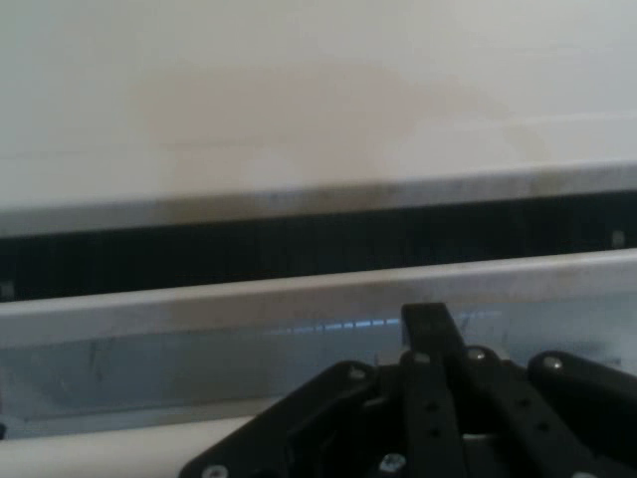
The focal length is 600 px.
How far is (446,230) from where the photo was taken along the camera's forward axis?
215 mm

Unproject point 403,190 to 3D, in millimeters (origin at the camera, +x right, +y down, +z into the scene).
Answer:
(28, -16, 197)

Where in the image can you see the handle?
(100,448)

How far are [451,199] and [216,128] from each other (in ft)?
0.269

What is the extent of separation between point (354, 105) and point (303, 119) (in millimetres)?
19

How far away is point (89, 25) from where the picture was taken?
223mm

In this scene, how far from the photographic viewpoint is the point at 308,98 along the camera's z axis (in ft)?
0.681

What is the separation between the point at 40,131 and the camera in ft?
0.651

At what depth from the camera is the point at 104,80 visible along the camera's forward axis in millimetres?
210

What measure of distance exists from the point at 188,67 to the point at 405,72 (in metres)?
0.077

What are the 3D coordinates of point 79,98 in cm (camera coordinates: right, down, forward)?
(-8.1, -4.8, 20.6)

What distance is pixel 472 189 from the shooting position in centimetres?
20.0

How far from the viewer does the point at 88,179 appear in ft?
0.623

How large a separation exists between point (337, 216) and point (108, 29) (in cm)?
10.9

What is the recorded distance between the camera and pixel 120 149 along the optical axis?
0.196m

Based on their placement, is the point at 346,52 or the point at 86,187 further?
the point at 346,52
